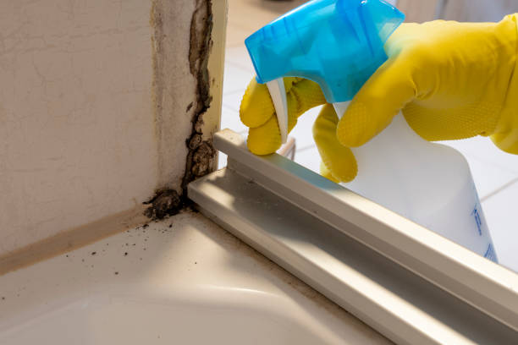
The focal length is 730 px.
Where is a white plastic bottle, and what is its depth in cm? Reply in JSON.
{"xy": [422, 183], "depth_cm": 48.9}
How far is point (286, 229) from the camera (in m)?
0.432
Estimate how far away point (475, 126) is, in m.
0.452
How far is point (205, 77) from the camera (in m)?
0.443
